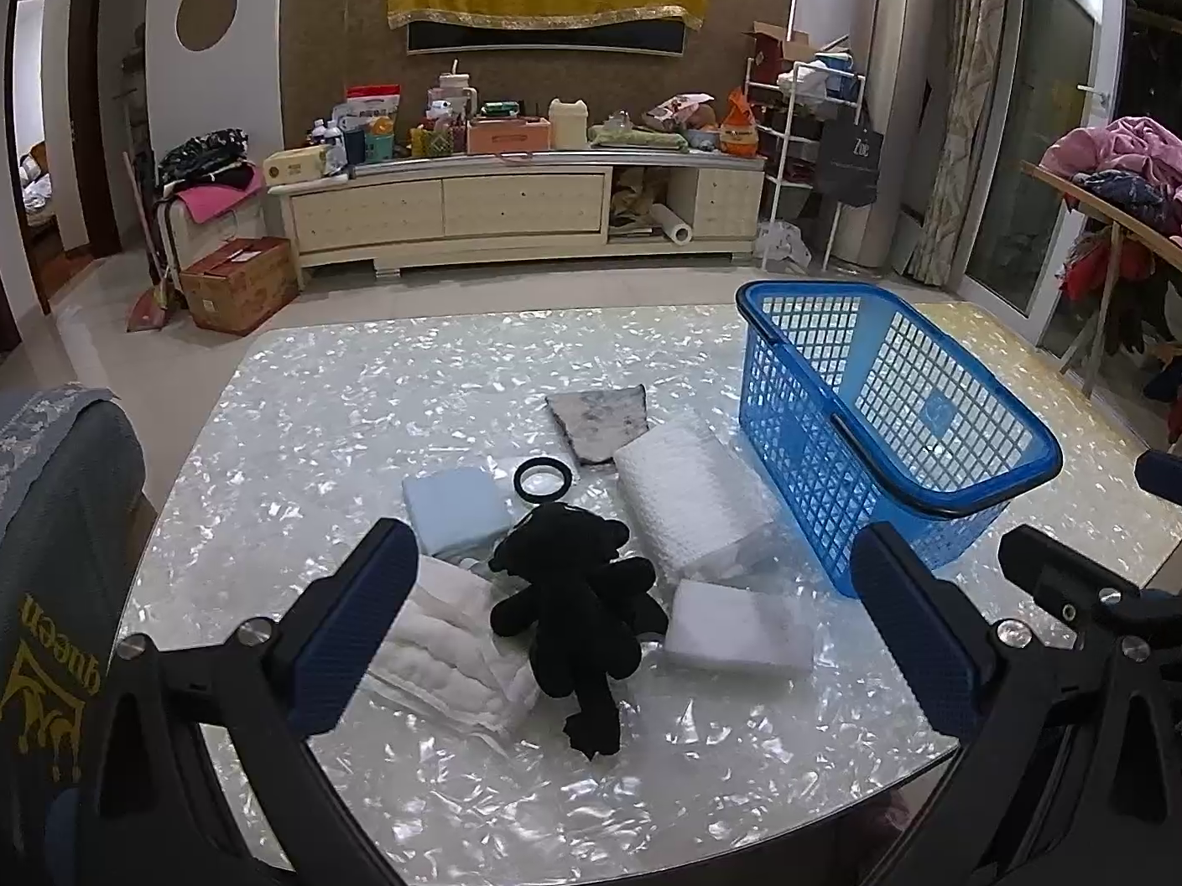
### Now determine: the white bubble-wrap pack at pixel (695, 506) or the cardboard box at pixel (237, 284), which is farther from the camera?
That would be the cardboard box.

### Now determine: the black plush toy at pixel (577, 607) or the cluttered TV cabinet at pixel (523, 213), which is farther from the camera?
That would be the cluttered TV cabinet.

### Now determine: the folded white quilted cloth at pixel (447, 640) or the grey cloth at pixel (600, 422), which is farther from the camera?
That would be the grey cloth.

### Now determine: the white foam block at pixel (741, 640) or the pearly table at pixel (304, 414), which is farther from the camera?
That would be the pearly table.

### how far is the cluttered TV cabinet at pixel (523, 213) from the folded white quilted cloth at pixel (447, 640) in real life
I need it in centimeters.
158.5 centimeters

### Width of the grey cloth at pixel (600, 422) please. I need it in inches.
Best guess: 3.1 inches.

